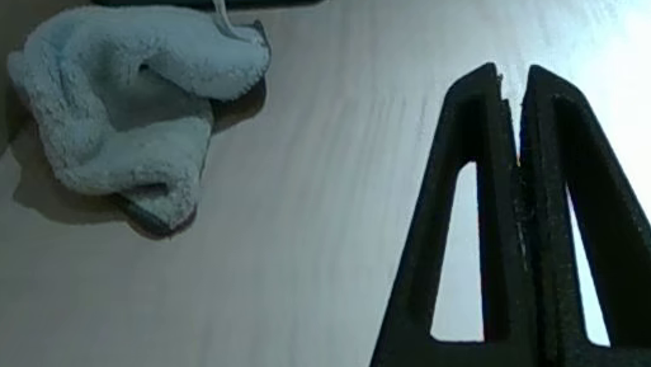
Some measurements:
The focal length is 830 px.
### What's the range from the camera to the spot at x=232, y=79 in millimetres?
449 millimetres or so.

### Compute the depth of the spot at x=380, y=241 in camera coordinates. (in millimetres)
Estimated at 384 millimetres.

### Of the spot at x=641, y=69 and the spot at x=292, y=236, which lies nearer to the camera?
The spot at x=292, y=236 sits closer.

### The spot at x=641, y=69 and the spot at x=416, y=27: distance in millimetres?
Close to 144 millimetres.

### How far from the camera would you say the spot at x=248, y=86 is in millimetres?
Looks like 455 millimetres.

### How far is the spot at x=265, y=338 from where the picture was taken in millimetres?
Estimated at 351 millimetres.

### What's the camera's distance to the spot at x=416, y=27 in millimetres?
That's 520 millimetres.

